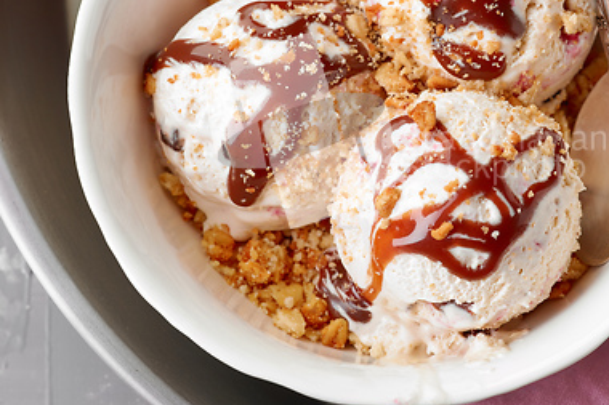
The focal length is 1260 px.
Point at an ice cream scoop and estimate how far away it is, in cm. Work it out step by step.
Position in the image: (449, 223)
Endpoints: (359, 338), (539, 111)
Span in pixels = √((539 − 359)² + (338 − 111)²) = 290 px
Actual span ≈ 5.7 cm
Depth = focal length × actual span / span in pixels = 1260 × 5.7 / 290 = 24.8 cm
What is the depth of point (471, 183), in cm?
24.2
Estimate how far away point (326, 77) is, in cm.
25.1
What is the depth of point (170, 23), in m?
0.271
